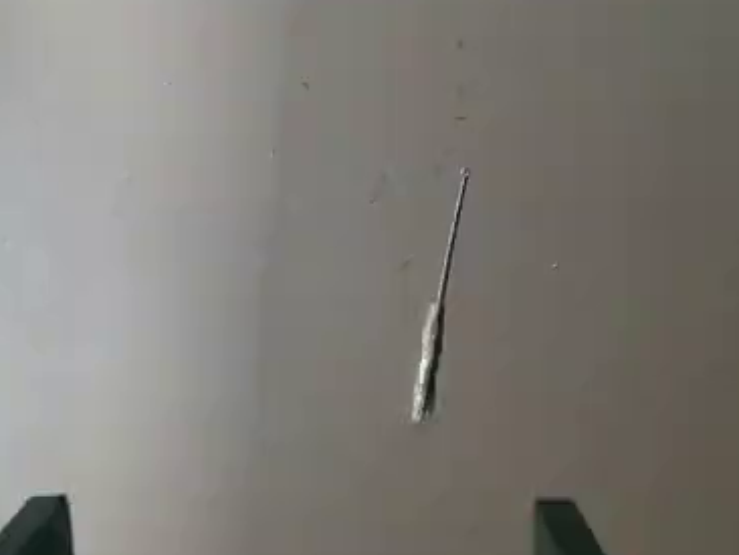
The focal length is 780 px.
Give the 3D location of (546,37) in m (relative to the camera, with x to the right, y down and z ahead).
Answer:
(0.132, -0.181, 0.580)

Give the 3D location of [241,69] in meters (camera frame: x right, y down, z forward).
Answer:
(-0.098, -0.159, 0.588)

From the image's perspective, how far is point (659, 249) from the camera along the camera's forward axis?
59.5 cm

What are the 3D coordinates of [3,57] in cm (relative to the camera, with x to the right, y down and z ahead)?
(-28.5, -17.1, 59.1)

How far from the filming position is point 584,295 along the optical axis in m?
0.601

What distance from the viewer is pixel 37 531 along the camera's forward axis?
126mm

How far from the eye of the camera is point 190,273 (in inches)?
23.89

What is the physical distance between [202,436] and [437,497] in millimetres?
189

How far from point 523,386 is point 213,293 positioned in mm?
251

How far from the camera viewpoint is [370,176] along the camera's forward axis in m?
0.595

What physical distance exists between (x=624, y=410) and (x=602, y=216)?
0.150 meters

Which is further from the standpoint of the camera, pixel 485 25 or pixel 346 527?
pixel 346 527

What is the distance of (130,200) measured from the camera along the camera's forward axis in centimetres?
60.1

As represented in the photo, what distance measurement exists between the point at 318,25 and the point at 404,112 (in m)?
0.093

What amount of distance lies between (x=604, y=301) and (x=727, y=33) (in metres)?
0.220

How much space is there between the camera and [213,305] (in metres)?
0.609

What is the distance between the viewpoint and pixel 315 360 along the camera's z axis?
0.612 meters

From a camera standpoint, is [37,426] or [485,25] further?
[37,426]

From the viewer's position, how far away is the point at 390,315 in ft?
1.992

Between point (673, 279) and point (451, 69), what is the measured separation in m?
0.232
